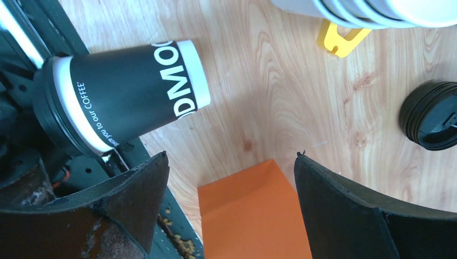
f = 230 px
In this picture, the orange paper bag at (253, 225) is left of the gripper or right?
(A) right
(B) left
(A) right
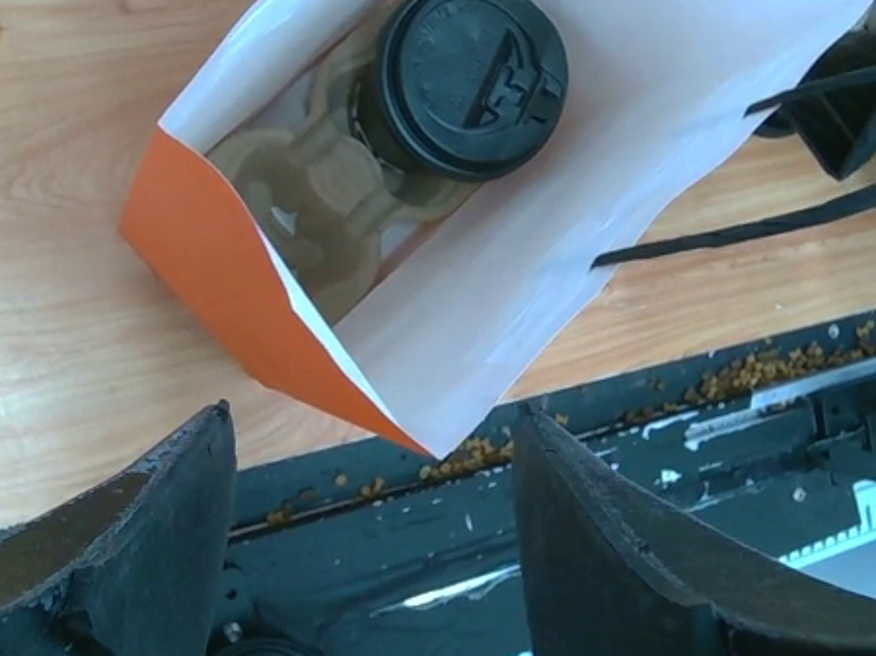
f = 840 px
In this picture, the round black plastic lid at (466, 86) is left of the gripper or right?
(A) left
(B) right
(B) right
